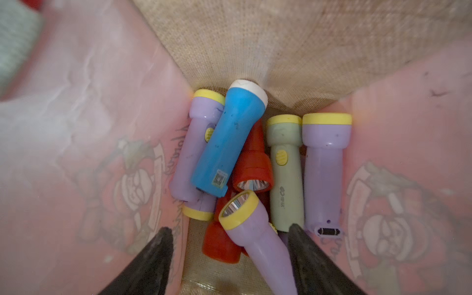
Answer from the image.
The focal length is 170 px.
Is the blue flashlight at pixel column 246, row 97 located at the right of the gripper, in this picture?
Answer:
yes
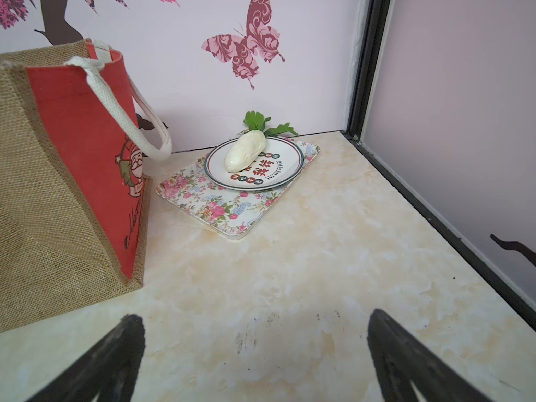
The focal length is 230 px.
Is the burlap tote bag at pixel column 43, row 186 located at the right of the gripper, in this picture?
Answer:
no
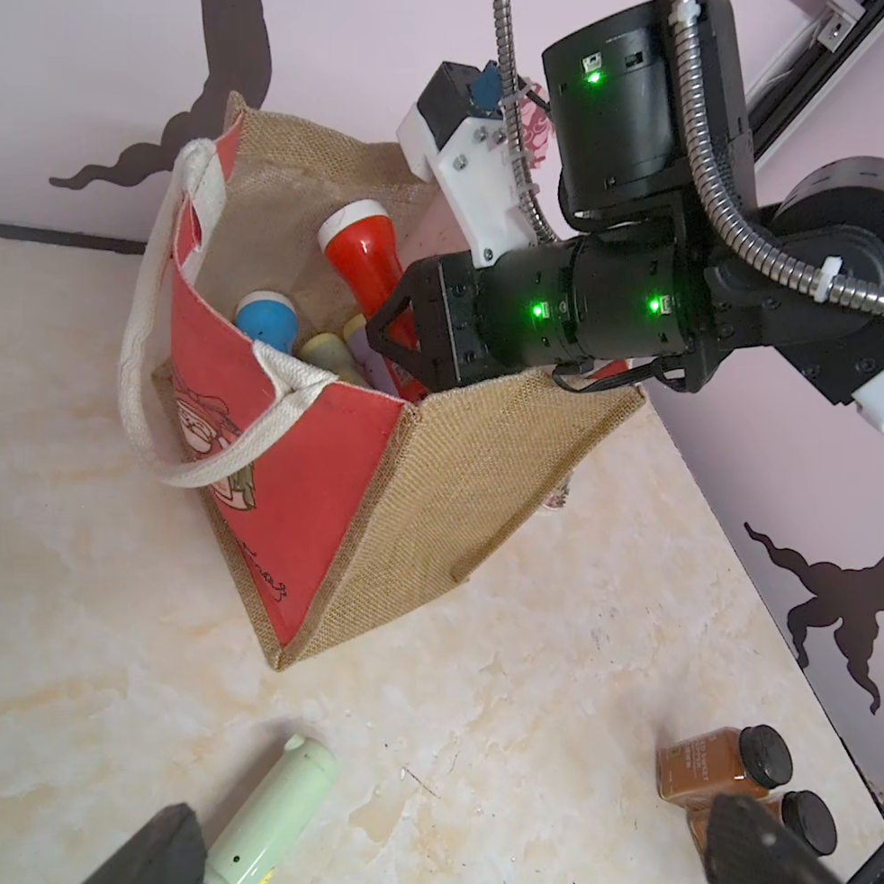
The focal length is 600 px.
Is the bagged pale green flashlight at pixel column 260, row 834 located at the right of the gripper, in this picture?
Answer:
no
